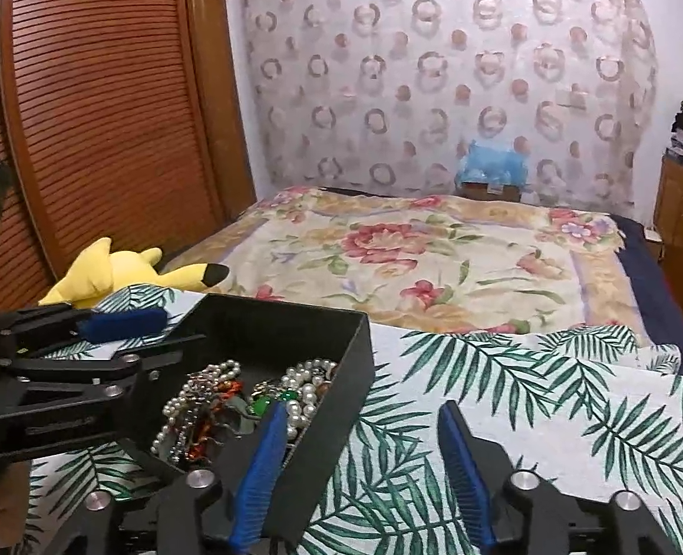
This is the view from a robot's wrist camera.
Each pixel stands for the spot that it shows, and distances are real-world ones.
Query: dist the spot at pixel (x=214, y=232) to the spot at pixel (x=420, y=224)? Round it.
Result: About 79 centimeters, straight-line.
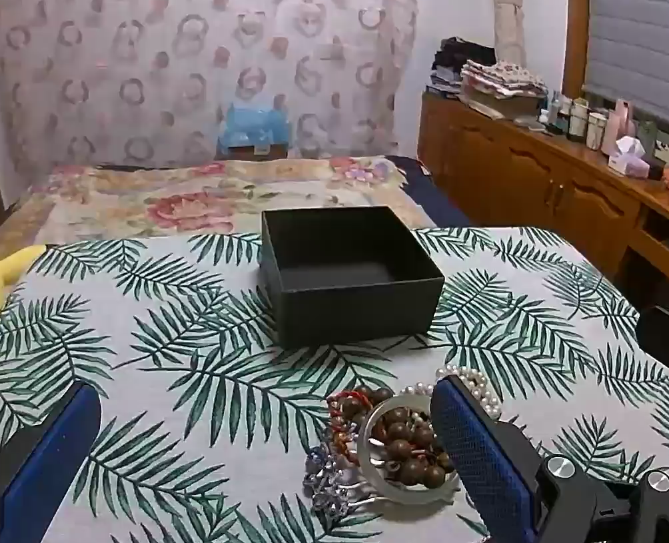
Query: dist the spot at pixel (x=121, y=42) to the spot at pixel (x=109, y=72)? Round it.
Result: About 17 centimeters, straight-line.
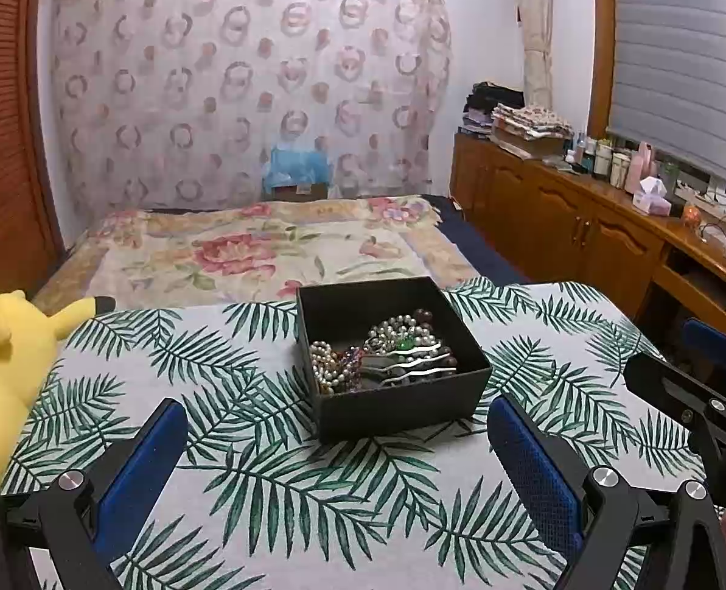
Query: dist the spot at pixel (x=291, y=313) to the spot at pixel (x=245, y=355)? Round it.
Result: About 8 centimeters, straight-line.
